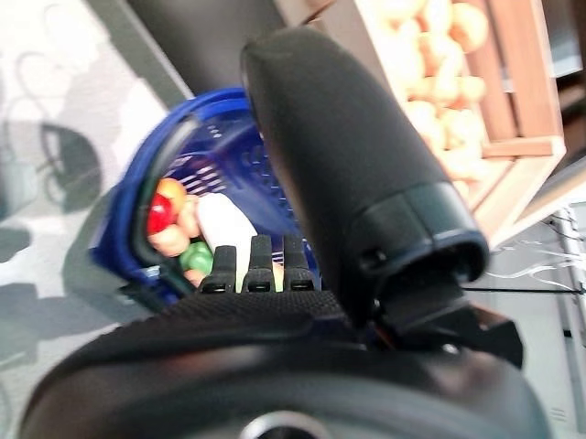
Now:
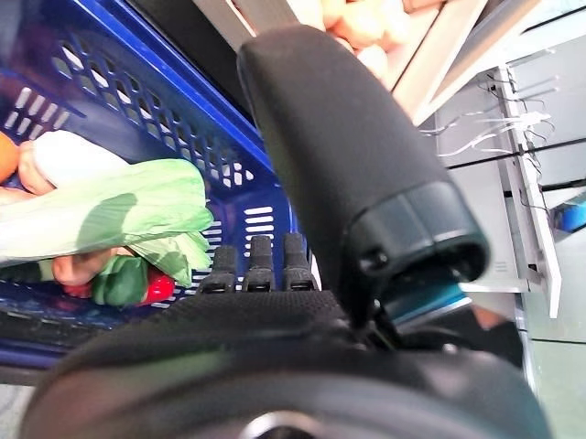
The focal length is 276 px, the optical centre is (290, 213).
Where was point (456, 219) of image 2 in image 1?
on the gripper
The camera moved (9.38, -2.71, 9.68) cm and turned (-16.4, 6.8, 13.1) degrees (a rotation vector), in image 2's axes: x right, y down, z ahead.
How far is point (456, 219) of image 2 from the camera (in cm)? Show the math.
In image 1: it moves with the camera, so can't triangulate
Depth ≈ 4.8 cm
